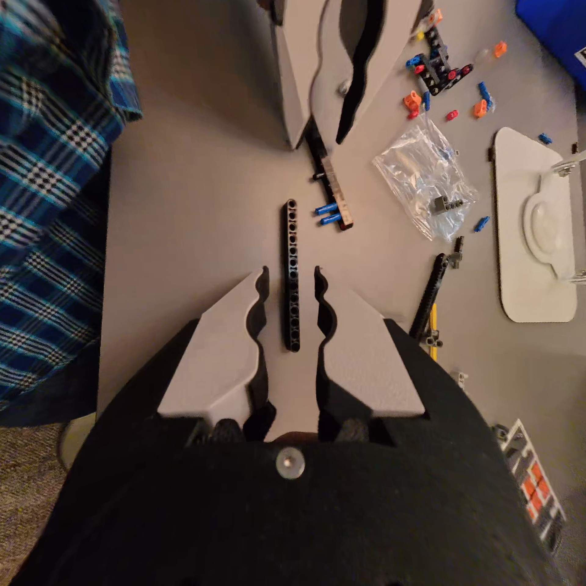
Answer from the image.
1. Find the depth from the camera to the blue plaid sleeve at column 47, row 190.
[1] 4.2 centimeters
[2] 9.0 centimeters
[2] 9.0 centimeters
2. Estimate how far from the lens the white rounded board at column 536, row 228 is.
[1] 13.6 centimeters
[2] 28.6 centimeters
[2] 28.6 centimeters
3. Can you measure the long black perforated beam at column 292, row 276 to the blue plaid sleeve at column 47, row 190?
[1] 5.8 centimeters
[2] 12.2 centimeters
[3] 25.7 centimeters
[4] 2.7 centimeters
[2] 12.2 centimeters
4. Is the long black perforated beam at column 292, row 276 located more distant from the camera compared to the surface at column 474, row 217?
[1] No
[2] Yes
[1] No
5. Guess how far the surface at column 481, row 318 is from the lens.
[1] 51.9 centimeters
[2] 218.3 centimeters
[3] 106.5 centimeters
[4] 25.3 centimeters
[4] 25.3 centimeters
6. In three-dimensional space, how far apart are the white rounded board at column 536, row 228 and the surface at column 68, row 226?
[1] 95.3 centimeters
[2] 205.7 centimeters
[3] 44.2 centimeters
[3] 44.2 centimeters
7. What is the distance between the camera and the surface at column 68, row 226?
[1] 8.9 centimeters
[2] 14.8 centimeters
[2] 14.8 centimeters
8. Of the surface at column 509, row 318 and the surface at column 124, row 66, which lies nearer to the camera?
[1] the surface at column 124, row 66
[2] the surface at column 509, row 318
[1] the surface at column 124, row 66
